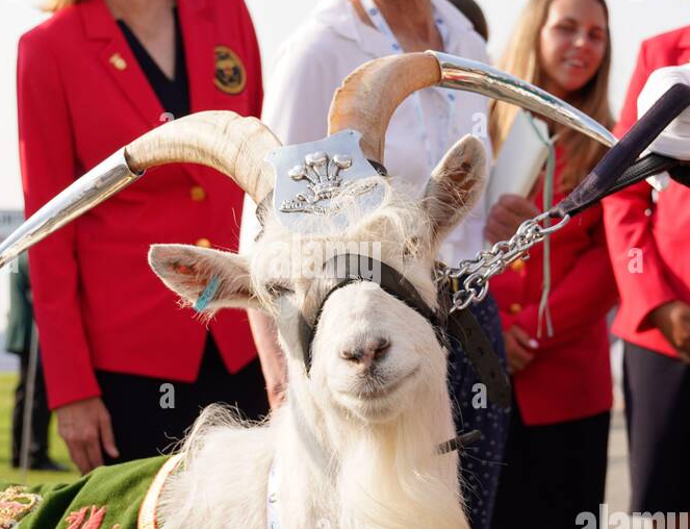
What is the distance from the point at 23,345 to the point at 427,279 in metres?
12.1

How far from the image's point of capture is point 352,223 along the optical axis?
10.9 feet

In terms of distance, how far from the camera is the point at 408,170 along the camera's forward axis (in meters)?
4.46

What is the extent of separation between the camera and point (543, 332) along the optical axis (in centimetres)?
572

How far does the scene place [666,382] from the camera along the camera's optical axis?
213 inches

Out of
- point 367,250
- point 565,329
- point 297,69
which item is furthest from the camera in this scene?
point 565,329

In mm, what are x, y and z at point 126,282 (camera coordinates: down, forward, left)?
(59, 4663, 703)

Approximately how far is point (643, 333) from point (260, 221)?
7.73 ft

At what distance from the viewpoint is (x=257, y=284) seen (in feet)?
11.4

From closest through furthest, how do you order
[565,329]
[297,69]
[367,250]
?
1. [367,250]
2. [297,69]
3. [565,329]

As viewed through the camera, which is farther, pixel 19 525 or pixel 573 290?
pixel 573 290

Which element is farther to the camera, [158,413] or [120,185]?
[158,413]

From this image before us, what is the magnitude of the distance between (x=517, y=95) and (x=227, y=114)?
80cm

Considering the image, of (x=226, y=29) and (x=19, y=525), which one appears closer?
(x=19, y=525)

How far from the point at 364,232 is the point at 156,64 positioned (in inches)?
73.0

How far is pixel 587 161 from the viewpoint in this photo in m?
5.98

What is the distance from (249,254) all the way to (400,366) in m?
0.63

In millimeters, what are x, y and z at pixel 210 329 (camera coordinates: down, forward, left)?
(208, 4635, 429)

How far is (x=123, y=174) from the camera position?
3.70m

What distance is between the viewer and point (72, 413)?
15.1 ft

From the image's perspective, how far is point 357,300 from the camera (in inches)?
124

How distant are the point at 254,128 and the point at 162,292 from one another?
4.01 feet

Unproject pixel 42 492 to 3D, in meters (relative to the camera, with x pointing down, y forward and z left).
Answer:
(0.58, 3.68, 0.77)
